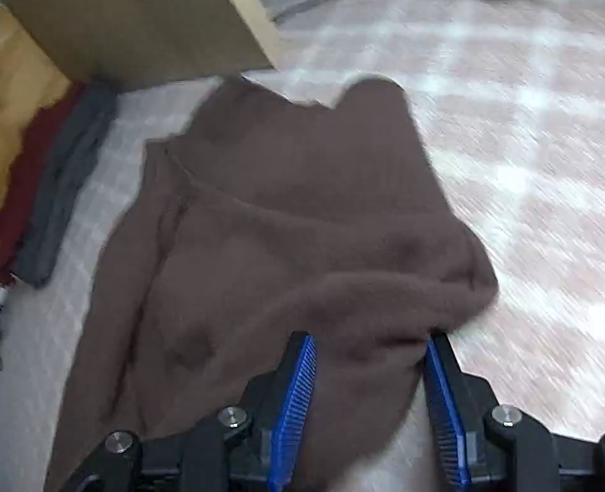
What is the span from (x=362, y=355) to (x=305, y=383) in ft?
0.073

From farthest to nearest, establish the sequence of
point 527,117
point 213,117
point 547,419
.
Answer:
point 213,117 → point 527,117 → point 547,419

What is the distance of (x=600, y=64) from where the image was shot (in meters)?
0.113

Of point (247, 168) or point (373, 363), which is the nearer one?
point (373, 363)

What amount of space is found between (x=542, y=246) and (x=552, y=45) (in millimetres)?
98

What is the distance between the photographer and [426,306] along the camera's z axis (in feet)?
0.363

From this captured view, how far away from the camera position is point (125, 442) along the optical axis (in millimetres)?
71

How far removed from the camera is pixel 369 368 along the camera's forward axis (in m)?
0.114

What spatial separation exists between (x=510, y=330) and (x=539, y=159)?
64mm

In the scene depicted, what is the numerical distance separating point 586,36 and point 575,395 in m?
0.151

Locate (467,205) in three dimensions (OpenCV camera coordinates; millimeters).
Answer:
(59, -15, 130)

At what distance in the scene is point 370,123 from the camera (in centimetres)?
15.0

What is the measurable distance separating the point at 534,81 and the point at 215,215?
0.504ft

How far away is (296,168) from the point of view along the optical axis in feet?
0.507

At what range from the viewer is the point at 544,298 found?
0.338 ft

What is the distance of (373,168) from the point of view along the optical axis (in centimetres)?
13.9

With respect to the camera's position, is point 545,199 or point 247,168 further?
point 247,168

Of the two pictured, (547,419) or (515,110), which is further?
(515,110)

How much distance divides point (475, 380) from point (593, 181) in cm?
8.1

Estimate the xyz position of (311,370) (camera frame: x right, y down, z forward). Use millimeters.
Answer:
(2, 38, 115)

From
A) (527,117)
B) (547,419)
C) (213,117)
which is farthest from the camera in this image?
(213,117)

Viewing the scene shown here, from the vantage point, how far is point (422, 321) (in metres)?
0.110

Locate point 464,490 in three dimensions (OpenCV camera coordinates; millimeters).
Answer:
(29, 47, 59)
